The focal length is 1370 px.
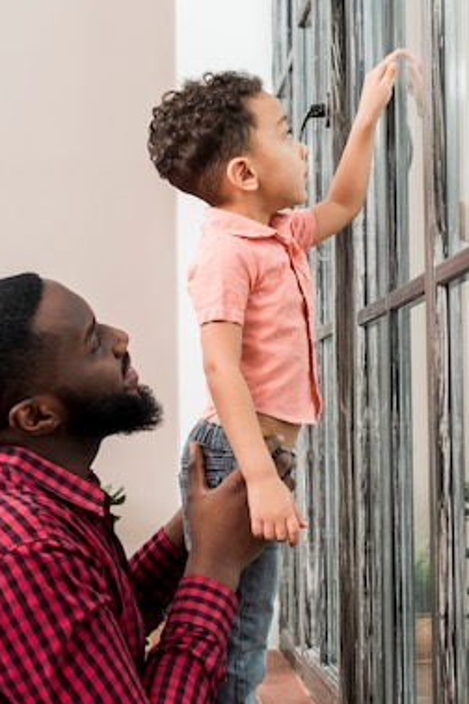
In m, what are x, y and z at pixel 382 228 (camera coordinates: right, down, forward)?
(0.22, -0.18, 2.00)

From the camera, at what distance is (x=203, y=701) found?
4.33ft

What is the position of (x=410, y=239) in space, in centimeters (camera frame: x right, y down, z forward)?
(23, -15, 182)

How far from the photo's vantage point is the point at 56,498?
135 centimetres

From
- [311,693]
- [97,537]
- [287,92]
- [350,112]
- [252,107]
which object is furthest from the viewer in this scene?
[287,92]

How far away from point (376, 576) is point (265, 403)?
0.42 metres

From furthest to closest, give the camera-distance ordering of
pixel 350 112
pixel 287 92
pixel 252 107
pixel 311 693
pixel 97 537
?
pixel 287 92, pixel 311 693, pixel 350 112, pixel 252 107, pixel 97 537

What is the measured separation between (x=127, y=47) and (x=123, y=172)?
0.35m

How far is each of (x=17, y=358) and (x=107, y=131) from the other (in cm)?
239

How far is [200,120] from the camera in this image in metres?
1.80

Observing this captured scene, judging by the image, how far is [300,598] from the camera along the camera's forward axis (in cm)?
294

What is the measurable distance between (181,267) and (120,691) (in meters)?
2.41

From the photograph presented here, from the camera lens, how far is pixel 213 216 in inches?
71.9

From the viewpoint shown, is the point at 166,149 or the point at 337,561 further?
the point at 337,561

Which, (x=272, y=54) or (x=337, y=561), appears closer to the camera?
(x=337, y=561)

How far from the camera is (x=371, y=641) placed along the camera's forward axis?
2065 mm

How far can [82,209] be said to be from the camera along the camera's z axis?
3.62 meters

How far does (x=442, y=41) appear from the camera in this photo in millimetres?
1600

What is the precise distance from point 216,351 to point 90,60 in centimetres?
217

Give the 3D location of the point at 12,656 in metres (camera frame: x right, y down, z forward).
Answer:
(-0.19, 0.27, 1.20)

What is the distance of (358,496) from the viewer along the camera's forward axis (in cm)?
213

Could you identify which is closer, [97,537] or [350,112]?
[97,537]

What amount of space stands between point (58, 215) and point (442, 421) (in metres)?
2.21
